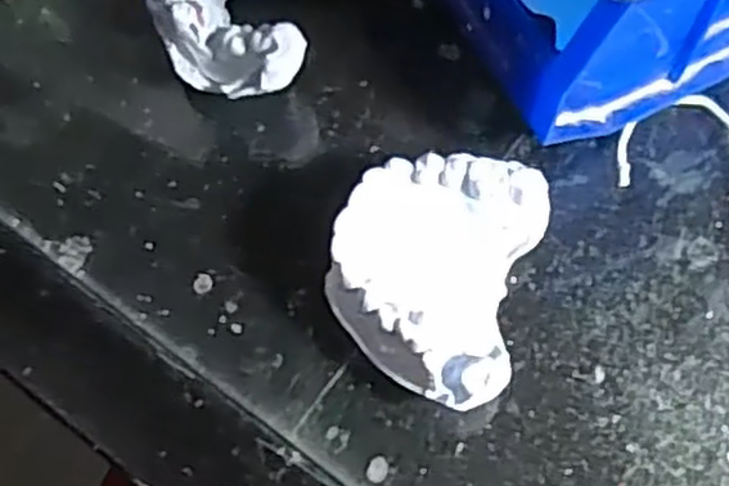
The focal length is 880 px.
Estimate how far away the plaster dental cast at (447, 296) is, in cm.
25.0
